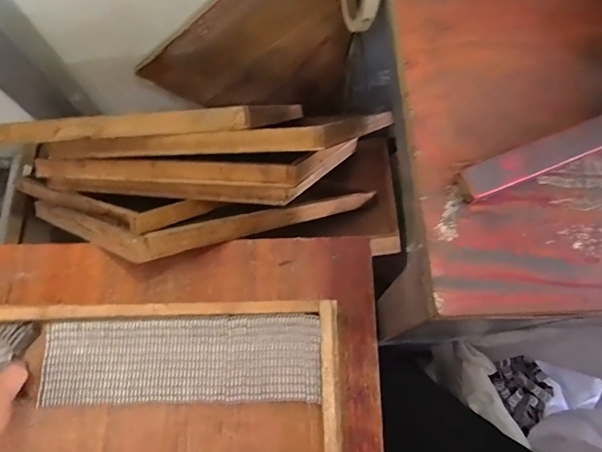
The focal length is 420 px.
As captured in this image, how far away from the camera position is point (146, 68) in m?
0.761

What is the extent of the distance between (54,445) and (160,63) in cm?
60.7

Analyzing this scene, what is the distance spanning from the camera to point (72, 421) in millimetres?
393

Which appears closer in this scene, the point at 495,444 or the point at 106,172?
the point at 495,444

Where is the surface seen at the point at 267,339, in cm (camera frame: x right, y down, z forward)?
(-3.0, 10.4, 38.7)

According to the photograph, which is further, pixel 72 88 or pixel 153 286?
pixel 72 88

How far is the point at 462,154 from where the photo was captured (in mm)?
279

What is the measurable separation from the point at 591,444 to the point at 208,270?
2.227 ft

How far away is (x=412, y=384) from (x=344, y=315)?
0.486ft

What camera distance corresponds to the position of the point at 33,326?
409 millimetres

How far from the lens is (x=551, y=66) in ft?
1.005

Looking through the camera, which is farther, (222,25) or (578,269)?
(222,25)

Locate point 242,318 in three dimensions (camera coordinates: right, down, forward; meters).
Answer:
(-0.054, 0.086, 0.393)

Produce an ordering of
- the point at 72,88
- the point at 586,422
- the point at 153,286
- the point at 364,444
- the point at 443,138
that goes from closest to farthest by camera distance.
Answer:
1. the point at 443,138
2. the point at 364,444
3. the point at 153,286
4. the point at 586,422
5. the point at 72,88

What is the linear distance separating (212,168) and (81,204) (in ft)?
0.709

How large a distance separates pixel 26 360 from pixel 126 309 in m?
0.108

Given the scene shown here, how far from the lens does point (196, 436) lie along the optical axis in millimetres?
382

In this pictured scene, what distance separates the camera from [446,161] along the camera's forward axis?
10.97 inches

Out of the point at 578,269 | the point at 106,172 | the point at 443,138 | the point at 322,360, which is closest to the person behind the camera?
the point at 578,269

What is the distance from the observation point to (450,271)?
0.836ft

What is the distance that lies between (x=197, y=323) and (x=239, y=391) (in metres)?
0.072

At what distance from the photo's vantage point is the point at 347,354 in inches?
18.02

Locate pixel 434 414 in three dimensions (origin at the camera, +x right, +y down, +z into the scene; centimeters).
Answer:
(16.2, 22.8, 50.5)
